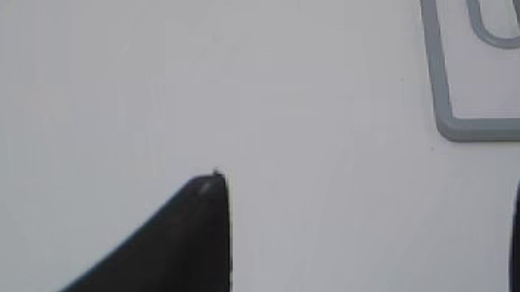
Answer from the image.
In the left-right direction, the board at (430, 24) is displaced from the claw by four centimetres right.
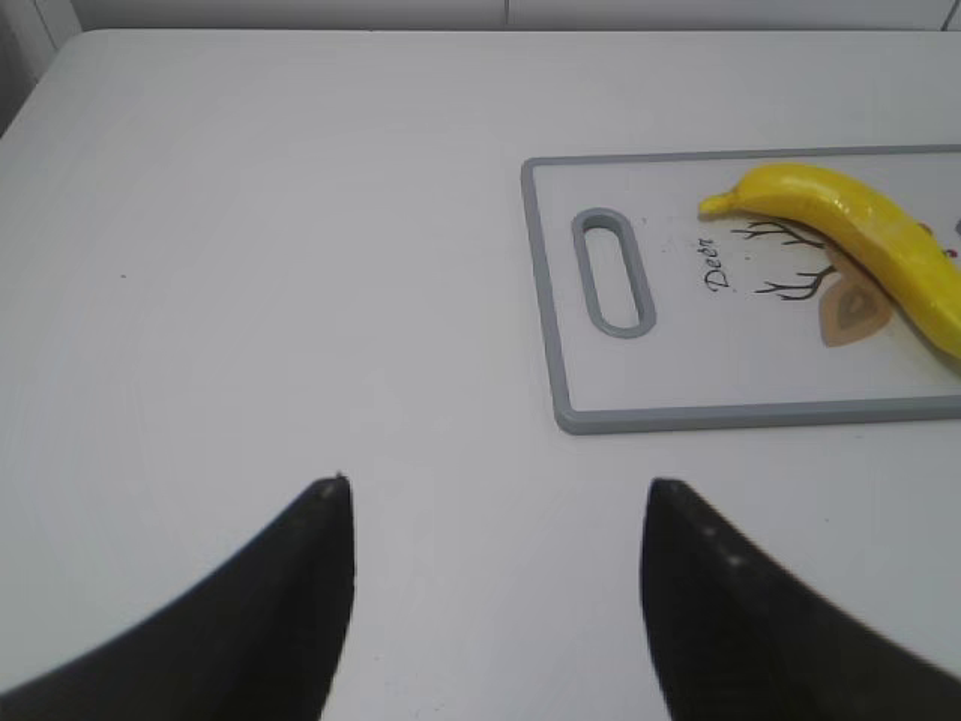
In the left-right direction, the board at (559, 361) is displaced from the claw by four centimetres right.
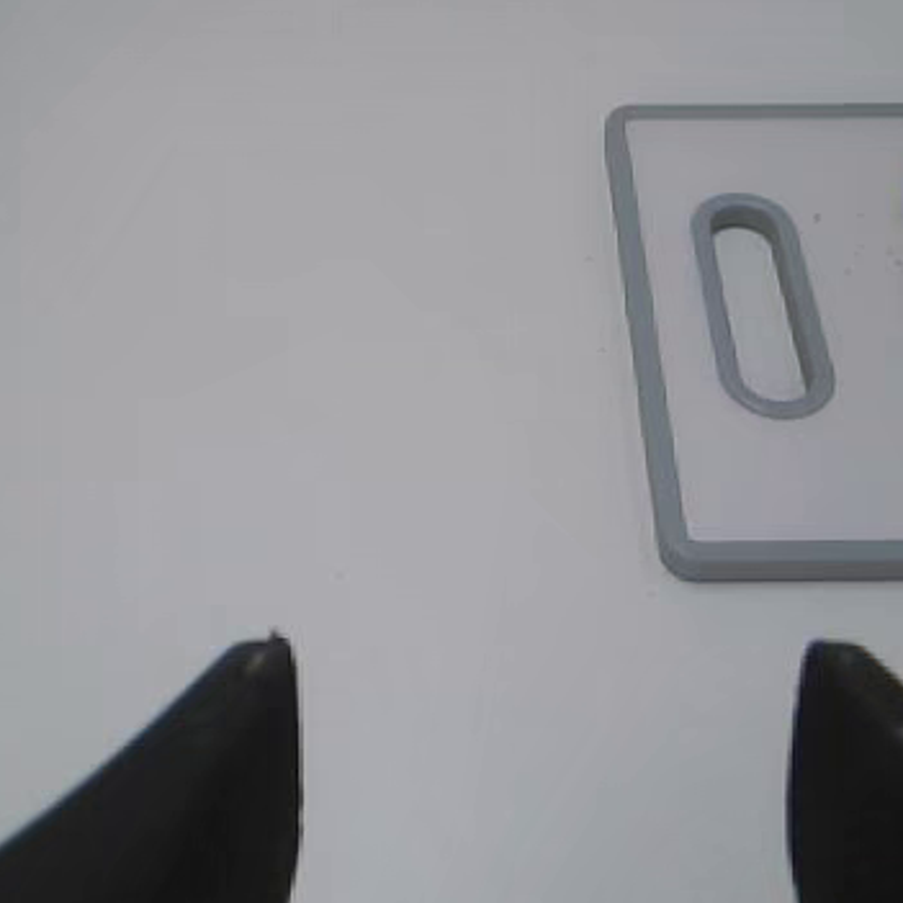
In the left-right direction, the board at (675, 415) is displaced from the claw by five centimetres right.
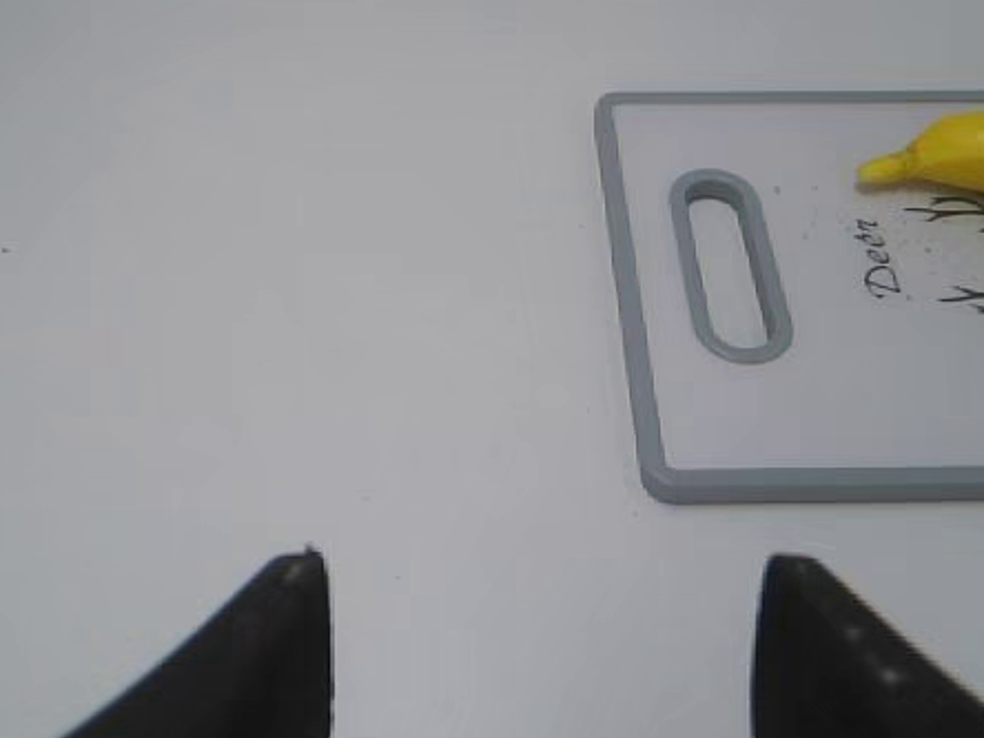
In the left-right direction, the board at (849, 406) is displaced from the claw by twelve centimetres right.
